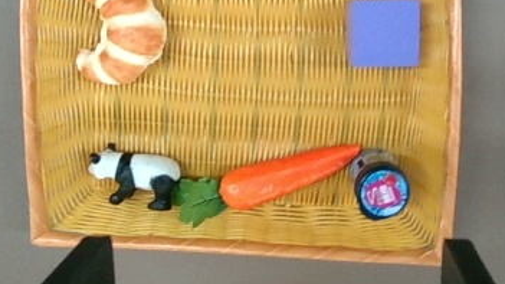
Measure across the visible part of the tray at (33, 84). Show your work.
True span ≈ 39.8 cm
Edges: (24, 90), (461, 113)
Span in pixels = sqrt((461 - 24)^2 + (113 - 90)^2) = 438 px
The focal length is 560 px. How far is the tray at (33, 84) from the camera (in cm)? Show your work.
Distance = focal length * true span / span in pixels = 560 * 39.8 / 438 = 50.9 cm
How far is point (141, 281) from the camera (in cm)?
59.0
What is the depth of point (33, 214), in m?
0.52
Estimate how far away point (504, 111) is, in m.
0.58
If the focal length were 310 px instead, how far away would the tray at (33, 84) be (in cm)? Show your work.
Distance = focal length * true span / span in pixels = 310 * 39.8 / 438 = 28.2 cm
